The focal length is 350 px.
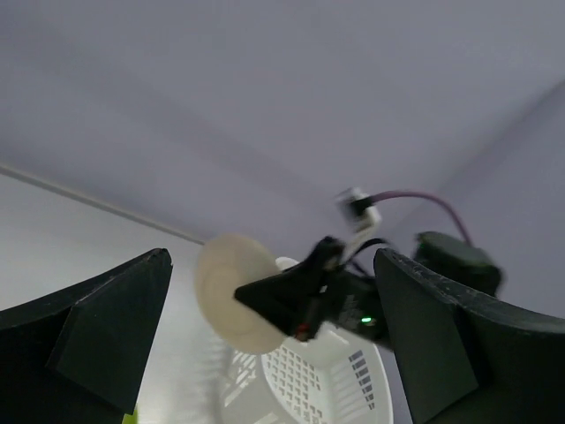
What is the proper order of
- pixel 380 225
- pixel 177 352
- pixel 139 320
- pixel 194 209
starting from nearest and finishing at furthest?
1. pixel 139 320
2. pixel 177 352
3. pixel 194 209
4. pixel 380 225

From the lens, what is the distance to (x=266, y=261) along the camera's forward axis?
37.5 centimetres

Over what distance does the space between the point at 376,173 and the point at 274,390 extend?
63.6 centimetres

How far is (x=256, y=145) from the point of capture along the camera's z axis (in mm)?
807

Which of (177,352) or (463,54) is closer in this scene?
(177,352)

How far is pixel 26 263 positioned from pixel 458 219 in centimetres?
98.0

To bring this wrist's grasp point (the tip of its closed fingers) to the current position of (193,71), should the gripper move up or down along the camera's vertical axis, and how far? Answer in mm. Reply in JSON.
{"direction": "up", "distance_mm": 298}

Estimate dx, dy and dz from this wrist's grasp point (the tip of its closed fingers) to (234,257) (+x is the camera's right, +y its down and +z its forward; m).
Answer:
(-0.049, 0.027, 0.225)

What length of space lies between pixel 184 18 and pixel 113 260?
47.1cm

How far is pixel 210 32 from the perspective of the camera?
2.055ft

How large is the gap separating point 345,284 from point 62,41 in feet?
2.02

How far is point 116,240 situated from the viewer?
72.0cm

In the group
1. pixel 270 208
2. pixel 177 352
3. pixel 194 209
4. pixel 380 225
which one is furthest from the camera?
pixel 380 225

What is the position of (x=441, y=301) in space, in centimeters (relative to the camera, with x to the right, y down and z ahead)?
(4.0, 2.2, 8.8)

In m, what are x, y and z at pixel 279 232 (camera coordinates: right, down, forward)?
(-0.016, 0.046, 1.015)

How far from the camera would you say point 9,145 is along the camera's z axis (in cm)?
65.8

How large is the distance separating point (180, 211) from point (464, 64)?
769 mm

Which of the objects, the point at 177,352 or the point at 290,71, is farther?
the point at 290,71

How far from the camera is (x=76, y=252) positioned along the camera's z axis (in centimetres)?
63.5

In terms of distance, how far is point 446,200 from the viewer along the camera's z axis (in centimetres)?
101.3

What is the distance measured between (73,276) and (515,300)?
3.022 feet

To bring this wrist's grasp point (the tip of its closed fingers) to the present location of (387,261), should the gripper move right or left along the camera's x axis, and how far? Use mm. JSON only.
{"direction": "right", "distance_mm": 46}

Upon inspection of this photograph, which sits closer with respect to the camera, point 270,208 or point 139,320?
point 139,320

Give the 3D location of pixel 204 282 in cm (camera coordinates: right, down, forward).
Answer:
(-8.9, 7.1, 37.9)

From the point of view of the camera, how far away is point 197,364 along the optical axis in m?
0.64

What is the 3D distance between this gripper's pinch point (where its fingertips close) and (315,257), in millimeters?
173

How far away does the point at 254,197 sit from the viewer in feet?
2.97
